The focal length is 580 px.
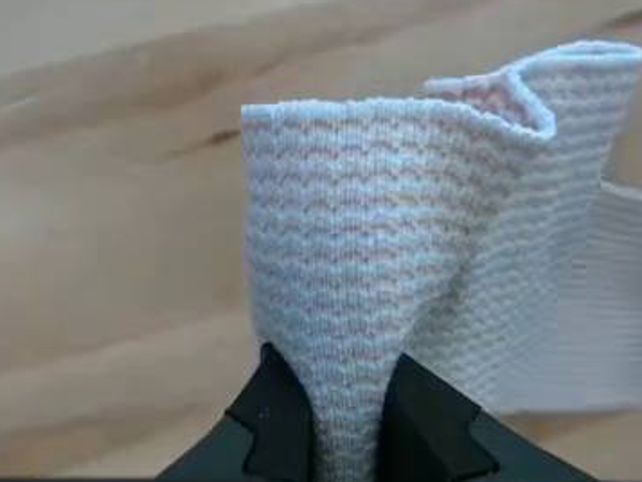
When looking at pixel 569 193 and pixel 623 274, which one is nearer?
pixel 569 193

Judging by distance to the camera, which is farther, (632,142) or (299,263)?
(632,142)

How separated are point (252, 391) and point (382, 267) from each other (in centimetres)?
2.5

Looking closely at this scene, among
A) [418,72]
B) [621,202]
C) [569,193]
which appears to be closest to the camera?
[569,193]

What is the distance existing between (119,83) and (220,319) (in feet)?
0.258

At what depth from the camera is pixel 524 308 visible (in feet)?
0.559

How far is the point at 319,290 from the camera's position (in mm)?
83

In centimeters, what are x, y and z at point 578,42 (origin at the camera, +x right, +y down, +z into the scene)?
(8.2, -6.3, 19.4)

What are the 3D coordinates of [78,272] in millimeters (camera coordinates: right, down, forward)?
(-75, 10, 173)

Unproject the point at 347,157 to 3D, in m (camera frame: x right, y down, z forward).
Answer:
(0.003, -0.011, 0.080)

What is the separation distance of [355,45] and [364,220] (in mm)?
110

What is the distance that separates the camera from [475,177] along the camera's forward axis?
91mm

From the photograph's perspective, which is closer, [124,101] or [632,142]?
[124,101]

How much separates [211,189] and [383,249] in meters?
0.104

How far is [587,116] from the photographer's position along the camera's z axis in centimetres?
14.7

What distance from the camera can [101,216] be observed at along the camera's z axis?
170mm

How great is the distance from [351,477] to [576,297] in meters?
0.154

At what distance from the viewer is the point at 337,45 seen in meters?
0.175

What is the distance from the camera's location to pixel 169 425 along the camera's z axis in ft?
0.634

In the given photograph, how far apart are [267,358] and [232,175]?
97 millimetres

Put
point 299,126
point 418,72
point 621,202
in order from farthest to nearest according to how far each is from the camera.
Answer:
1. point 621,202
2. point 418,72
3. point 299,126

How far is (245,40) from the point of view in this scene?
0.552 feet

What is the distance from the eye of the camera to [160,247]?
17.7 centimetres
